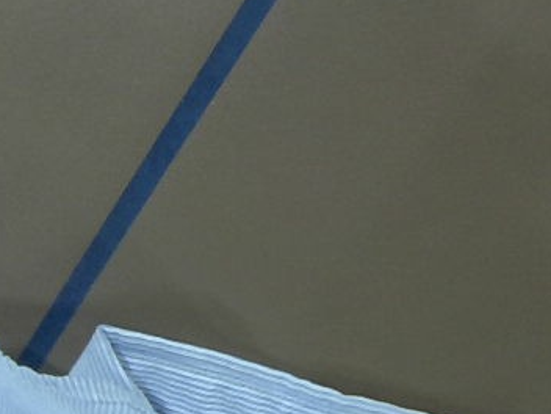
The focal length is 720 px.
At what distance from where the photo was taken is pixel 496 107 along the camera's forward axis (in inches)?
9.80

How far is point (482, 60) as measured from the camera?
0.248 meters

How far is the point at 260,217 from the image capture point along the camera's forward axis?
275 mm

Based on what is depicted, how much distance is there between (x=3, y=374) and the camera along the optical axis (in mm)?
292

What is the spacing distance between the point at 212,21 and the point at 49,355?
0.491ft

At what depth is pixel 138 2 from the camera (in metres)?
0.276

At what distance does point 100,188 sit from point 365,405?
0.131m

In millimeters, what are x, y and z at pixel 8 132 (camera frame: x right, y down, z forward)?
(-107, -30, 294)

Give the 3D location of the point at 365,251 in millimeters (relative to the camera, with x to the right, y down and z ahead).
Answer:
(33, 16, 267)

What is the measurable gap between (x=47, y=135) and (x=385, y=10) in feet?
0.461

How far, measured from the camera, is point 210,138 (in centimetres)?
27.6

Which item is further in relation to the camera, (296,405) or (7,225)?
(7,225)

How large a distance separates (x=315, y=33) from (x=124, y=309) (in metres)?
0.131

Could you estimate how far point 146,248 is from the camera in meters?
0.286

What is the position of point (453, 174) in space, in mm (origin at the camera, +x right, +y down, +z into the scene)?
(63, -11, 256)

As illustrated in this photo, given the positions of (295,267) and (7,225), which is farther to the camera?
(7,225)

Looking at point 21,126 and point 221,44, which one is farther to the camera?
point 21,126

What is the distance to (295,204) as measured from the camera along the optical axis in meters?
0.271

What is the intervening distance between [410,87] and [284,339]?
0.347 ft

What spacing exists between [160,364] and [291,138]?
102 millimetres

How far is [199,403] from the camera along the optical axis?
28.5 centimetres
